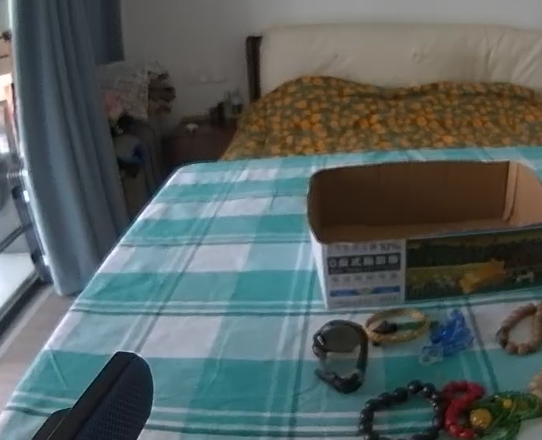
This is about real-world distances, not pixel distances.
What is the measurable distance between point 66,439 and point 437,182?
24.91 inches

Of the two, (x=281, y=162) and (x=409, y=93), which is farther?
(x=409, y=93)

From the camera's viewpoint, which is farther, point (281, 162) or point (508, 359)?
point (281, 162)

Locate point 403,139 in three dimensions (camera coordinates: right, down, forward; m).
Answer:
(0.576, -0.355, 2.079)

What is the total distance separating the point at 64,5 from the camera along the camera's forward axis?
5.893 ft

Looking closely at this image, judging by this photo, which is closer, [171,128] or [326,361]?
[326,361]

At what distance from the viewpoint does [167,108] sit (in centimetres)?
274.9

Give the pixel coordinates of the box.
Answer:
[433, 234]

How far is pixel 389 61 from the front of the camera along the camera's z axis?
96.40 inches

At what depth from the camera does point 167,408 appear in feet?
1.312

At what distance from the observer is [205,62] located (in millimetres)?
2746

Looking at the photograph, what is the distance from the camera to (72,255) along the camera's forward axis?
2027 millimetres

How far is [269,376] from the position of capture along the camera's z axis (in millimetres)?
427

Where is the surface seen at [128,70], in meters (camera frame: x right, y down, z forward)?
(-0.813, -0.818, 2.576)

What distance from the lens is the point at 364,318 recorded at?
19.37 inches

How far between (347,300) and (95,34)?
2.523 metres

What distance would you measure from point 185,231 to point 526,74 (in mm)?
2400

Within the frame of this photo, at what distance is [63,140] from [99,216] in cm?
38.3
